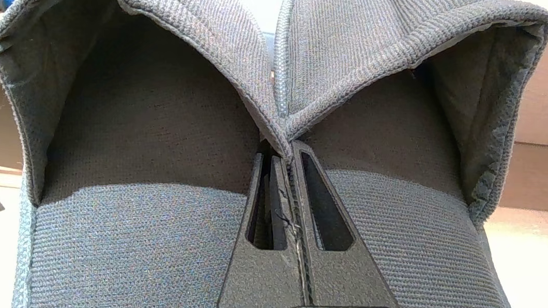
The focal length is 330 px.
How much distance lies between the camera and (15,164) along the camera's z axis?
850 mm

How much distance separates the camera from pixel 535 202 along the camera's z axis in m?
1.170

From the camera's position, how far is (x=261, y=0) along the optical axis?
0.746 m

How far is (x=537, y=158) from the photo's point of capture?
1.365 metres
